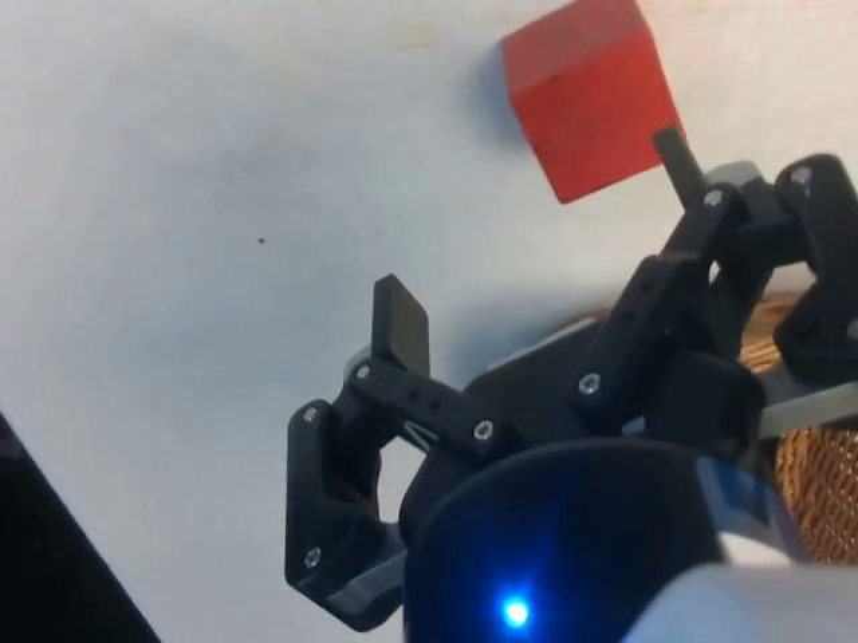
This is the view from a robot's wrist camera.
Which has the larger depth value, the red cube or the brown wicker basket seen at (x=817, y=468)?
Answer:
The brown wicker basket
